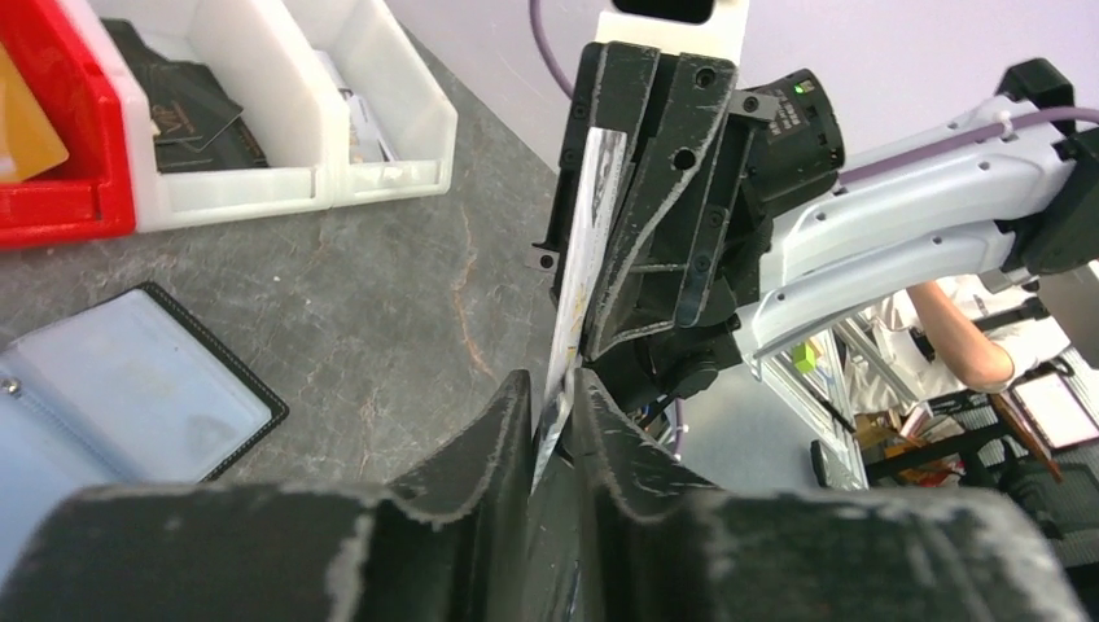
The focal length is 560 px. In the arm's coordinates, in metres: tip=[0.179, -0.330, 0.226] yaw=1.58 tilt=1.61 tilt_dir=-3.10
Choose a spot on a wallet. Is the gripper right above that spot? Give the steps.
Wallet: pixel (135, 404)
Spot straight below the gripper: (277, 583)
Offset right in the picture ~ -0.090 m
Offset up in the picture ~ 0.058 m
Picture right, in the arm's axes = (cos(yaw), sin(yaw)) = (cos(1.58), sin(1.58)) = (-0.009, 1.000)
Picture up, in the arm's axes = (-sin(yaw), cos(yaw)) = (-1.000, -0.009)
Move = offset right * picture right + offset up * picture up = -0.090 * (-0.009, 1.000) + 0.058 * (-1.000, -0.009) = (-0.057, -0.091) m
Target = tip + move = (0.179, -0.330) + (-0.057, -0.091) = (0.122, -0.421) m
Length of the move = sqrt((-0.057)**2 + (-0.091)**2) = 0.107 m
Lined up (within 0.02 m)? 0.107 >= 0.02, so no
